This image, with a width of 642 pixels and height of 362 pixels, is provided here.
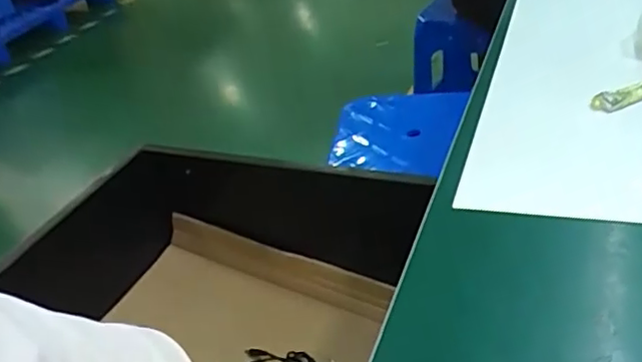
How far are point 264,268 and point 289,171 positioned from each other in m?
0.165

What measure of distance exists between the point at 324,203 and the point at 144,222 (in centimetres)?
28.3

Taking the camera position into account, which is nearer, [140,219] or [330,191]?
[330,191]

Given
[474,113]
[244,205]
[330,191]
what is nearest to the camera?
[474,113]

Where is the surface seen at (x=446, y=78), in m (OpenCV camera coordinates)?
(0.362, -0.294, 1.756)

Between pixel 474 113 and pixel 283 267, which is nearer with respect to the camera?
pixel 474 113

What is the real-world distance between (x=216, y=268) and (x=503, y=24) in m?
0.513

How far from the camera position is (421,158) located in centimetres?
106.0

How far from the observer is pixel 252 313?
891mm

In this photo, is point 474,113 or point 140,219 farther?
point 140,219

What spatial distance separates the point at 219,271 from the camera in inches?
34.95

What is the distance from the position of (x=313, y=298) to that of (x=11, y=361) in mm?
672

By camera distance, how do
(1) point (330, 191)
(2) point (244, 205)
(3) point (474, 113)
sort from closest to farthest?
(3) point (474, 113)
(1) point (330, 191)
(2) point (244, 205)

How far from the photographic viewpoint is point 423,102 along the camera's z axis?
1.091 meters

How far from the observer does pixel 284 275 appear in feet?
2.776

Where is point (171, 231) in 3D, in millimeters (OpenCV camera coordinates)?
(-212, 73, 907)

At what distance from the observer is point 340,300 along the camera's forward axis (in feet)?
2.732

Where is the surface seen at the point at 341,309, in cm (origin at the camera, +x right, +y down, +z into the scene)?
(2.8, 17.6, 83.7)

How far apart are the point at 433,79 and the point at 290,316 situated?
1.097 meters

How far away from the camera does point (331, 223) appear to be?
80.5cm

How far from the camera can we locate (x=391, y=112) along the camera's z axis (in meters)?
1.114

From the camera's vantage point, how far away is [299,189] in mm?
782

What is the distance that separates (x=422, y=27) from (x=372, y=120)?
0.585 metres
